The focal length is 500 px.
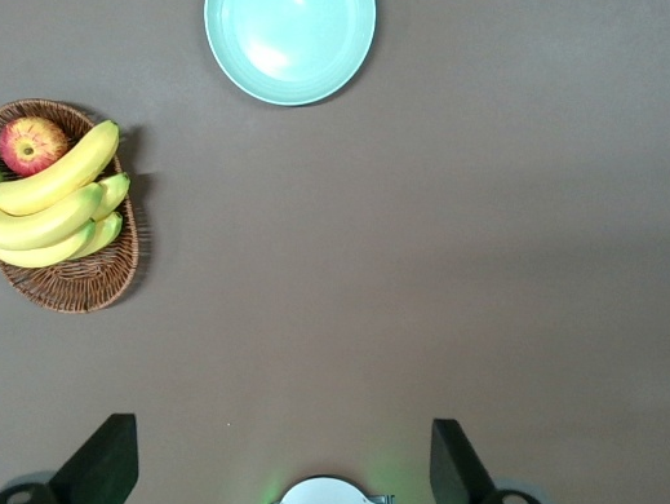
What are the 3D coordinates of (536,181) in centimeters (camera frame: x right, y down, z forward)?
(25.4, -8.9, 64.2)

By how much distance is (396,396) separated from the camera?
2.358 feet

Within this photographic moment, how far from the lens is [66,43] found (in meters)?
0.61

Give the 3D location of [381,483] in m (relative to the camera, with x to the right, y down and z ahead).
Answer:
(0.070, 0.352, 0.756)

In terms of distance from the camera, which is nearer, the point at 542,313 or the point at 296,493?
the point at 542,313

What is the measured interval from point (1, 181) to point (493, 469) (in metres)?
0.78

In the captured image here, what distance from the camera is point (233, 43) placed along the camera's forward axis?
0.59 metres

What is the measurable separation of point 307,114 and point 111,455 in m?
0.55

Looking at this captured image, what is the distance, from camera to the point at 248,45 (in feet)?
1.97

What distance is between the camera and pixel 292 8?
59.2cm

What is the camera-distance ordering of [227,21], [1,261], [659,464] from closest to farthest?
[227,21] < [1,261] < [659,464]

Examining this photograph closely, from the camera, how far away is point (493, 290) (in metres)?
0.68

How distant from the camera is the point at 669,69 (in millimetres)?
608

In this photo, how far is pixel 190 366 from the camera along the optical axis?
0.71 m

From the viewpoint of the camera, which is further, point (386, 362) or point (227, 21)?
point (386, 362)

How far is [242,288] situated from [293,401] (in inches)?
7.25

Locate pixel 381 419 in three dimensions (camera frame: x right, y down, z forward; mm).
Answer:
(67, 243, 728)

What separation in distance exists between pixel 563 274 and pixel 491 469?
0.31 metres

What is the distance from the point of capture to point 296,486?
2.468 feet

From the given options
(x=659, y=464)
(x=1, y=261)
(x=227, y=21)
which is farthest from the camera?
(x=659, y=464)

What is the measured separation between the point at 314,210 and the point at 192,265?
183 millimetres

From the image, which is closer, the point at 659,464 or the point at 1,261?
the point at 1,261

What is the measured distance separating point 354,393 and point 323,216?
261 millimetres
